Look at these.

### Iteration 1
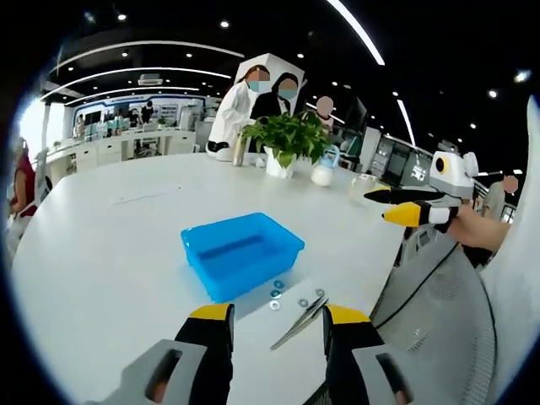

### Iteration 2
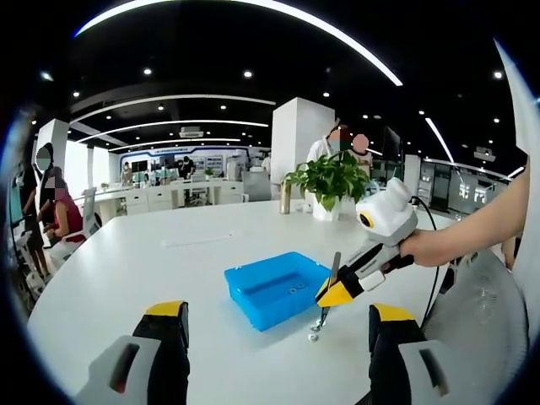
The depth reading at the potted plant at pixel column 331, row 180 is 71cm.
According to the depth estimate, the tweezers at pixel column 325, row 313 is 24cm from the camera.
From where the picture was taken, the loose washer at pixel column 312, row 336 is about 22cm away.
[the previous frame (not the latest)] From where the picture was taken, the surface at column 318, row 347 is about 18cm away.
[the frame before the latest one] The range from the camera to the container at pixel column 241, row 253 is 31cm.
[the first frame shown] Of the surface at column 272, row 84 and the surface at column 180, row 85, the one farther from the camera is the surface at column 180, row 85.
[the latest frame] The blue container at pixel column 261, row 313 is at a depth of 21cm.
